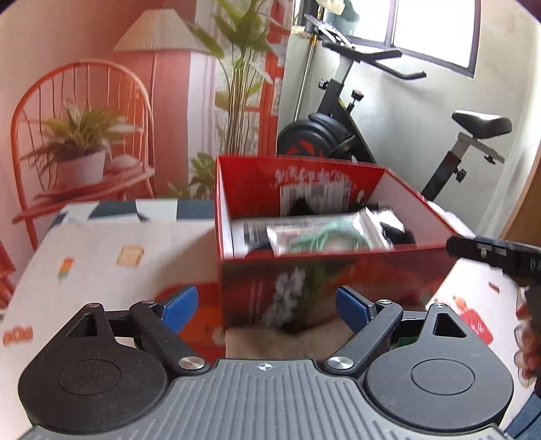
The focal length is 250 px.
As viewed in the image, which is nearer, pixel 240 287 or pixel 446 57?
pixel 240 287

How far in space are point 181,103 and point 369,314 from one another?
73.5 centimetres

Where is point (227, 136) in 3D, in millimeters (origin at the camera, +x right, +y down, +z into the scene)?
(-130, -311, 810)

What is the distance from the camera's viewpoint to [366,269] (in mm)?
228

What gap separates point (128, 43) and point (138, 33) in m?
0.037

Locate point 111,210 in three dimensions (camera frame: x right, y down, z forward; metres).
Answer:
(-0.316, -0.038, 0.446)

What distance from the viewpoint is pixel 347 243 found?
0.308m

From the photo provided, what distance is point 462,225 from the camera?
0.550m

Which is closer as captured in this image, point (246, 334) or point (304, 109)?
point (246, 334)

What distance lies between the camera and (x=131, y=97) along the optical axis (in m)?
0.528

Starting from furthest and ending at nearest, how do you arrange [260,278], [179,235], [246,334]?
[179,235] > [246,334] > [260,278]

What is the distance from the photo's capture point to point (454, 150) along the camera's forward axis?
0.694 meters

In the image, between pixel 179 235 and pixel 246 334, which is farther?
pixel 179 235

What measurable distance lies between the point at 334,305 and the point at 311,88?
4.538ft

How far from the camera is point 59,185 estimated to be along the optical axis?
495 mm

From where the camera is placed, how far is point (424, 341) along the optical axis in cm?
6.3

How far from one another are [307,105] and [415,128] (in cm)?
64.1

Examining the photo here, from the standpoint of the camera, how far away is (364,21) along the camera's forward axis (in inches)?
40.92

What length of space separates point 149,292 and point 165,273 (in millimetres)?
38

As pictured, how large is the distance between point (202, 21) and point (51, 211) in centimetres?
67.2

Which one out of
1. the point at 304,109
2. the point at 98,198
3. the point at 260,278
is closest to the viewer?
the point at 260,278

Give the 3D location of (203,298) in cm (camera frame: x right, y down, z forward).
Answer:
(-8.1, 8.9, 31.1)

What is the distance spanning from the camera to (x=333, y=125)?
102.6 cm
